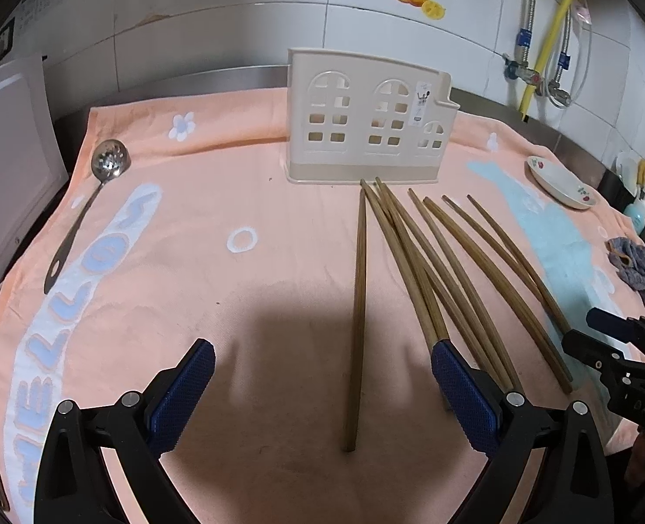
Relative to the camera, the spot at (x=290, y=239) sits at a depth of 8.5 inches.
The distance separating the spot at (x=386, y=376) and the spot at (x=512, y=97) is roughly 24.4 inches.
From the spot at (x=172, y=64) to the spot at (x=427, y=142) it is 14.8 inches.
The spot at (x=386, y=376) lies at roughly 5.5 inches from the camera.
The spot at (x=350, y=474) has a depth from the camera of 4.0 inches.
